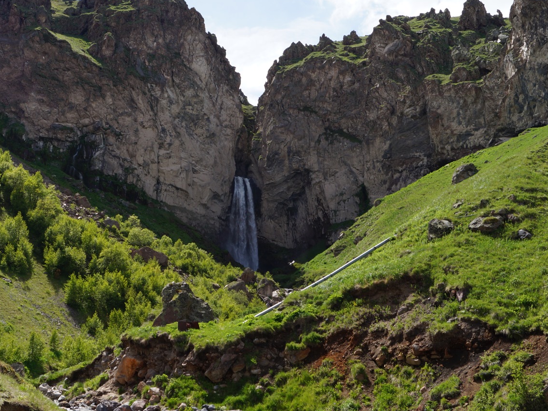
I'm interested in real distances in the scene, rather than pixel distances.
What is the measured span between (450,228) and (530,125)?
50127 millimetres

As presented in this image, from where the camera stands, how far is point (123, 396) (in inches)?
941

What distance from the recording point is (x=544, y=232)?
94.6 ft

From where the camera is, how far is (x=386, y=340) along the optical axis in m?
22.3

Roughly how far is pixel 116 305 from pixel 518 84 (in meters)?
59.5

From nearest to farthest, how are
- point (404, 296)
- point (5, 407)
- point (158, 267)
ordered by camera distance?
point (5, 407), point (404, 296), point (158, 267)

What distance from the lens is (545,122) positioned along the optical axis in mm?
72134

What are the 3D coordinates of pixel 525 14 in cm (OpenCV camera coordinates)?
(3291, -2506, 7623)

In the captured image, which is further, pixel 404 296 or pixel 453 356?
pixel 404 296

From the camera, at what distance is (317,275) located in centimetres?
6371

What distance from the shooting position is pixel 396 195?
249 ft

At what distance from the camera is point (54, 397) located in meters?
26.2

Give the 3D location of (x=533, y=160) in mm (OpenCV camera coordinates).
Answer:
(18529, -3164, 41324)

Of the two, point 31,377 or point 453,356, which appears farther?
point 31,377

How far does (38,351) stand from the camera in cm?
3808

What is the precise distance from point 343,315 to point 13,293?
35018 millimetres

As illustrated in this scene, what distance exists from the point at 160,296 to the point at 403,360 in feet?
129

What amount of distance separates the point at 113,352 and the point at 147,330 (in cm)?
337

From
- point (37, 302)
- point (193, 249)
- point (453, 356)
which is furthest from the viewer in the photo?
point (193, 249)

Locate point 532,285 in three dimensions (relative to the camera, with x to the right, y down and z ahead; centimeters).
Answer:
(1051, 329, 2330)

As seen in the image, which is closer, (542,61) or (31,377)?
(31,377)

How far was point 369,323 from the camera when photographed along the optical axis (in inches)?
931

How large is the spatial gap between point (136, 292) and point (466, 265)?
38.4 metres
